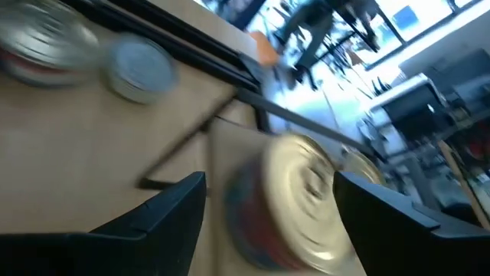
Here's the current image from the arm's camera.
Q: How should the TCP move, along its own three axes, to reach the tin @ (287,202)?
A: I'd say 0.011 metres right, 0.027 metres down and 0.022 metres forward.
